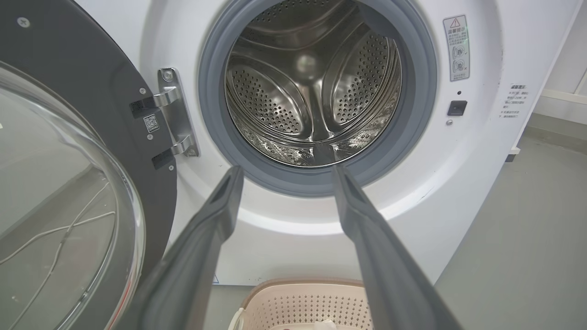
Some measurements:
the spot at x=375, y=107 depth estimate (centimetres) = 71
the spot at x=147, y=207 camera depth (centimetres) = 30
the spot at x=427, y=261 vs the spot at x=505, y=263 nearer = spot at x=427, y=261
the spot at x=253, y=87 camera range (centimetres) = 71
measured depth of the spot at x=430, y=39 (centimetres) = 28
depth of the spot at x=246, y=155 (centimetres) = 40
